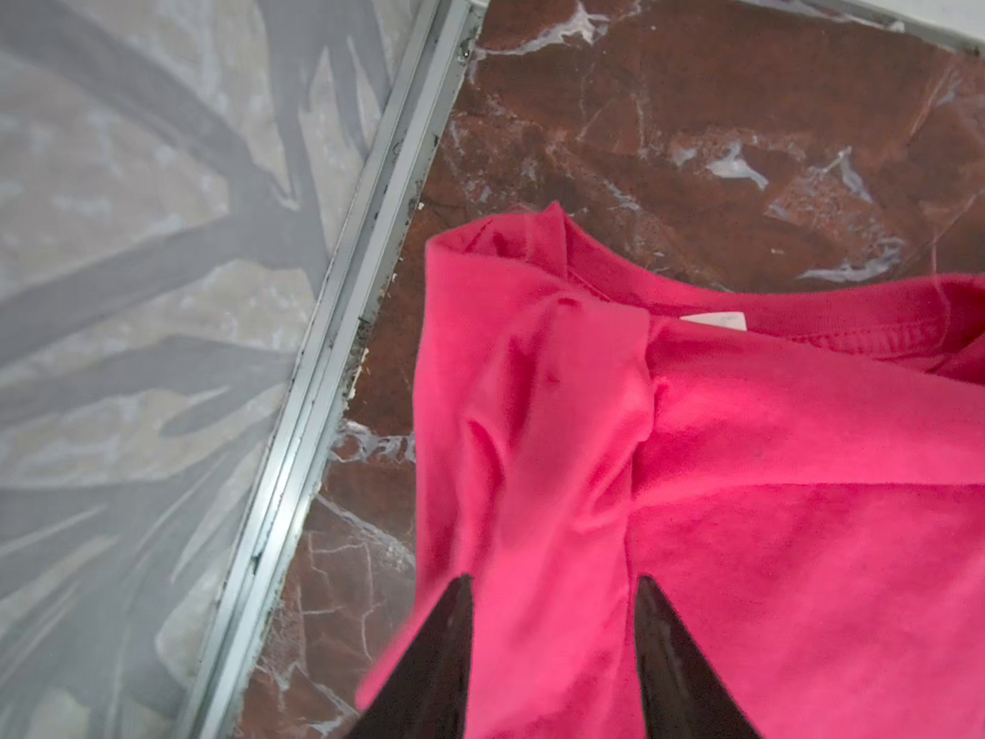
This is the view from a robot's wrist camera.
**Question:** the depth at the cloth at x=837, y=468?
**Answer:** 0.136 m

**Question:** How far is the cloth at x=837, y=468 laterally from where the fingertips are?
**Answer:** right by 0.095 m

